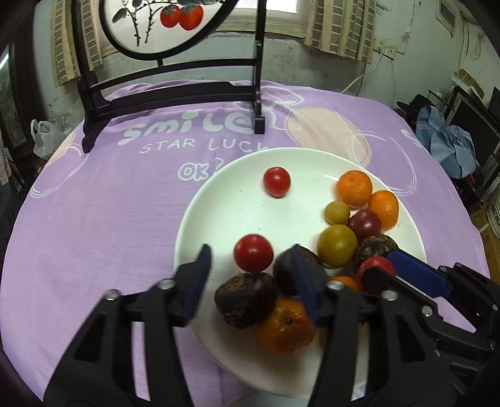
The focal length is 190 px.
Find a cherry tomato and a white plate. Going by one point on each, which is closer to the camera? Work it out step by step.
Cherry tomato: at (254, 255), depth ≈ 12.2 cm
White plate: at (231, 207), depth ≈ 19.1 cm
Compare the depths: 12.2 < 19.1
Closer: cherry tomato
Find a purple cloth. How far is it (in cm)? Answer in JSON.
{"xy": [97, 222], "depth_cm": 17.6}
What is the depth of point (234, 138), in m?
0.274
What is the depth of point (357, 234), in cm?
15.7
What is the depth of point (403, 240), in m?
0.170
